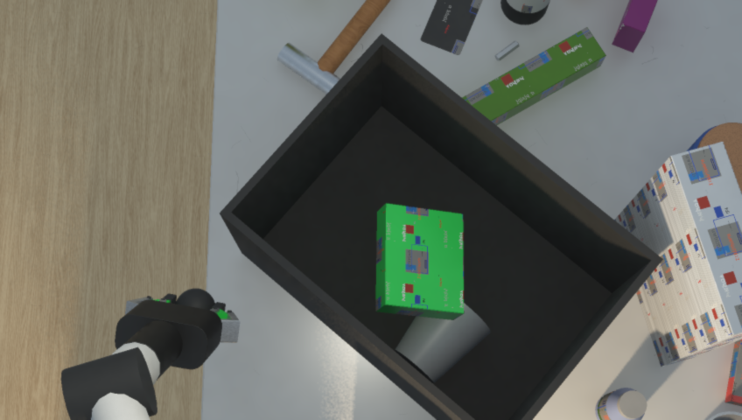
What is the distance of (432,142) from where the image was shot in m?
1.49

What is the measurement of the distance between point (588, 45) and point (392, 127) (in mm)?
260

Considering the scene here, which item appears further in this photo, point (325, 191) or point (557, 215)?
point (325, 191)

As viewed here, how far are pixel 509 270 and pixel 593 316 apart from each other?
0.11 meters

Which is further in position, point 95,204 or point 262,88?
point 95,204

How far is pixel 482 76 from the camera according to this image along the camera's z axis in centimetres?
153.8

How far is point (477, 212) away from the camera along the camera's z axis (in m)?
1.50

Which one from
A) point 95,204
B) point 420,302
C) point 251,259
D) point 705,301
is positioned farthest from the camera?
point 95,204

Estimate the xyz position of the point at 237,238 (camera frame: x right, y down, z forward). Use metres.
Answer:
(-0.148, 0.032, 1.364)

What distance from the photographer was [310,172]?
57.24 inches

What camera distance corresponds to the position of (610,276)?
1.42 meters

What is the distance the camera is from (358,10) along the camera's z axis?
60.59 inches

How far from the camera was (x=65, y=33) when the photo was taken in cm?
219.6

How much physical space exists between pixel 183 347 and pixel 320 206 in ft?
1.24

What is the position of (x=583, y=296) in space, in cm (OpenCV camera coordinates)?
(25.4, 10.3, 147.3)

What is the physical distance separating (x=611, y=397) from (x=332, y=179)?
0.42 metres

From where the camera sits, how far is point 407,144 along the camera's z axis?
4.973 feet

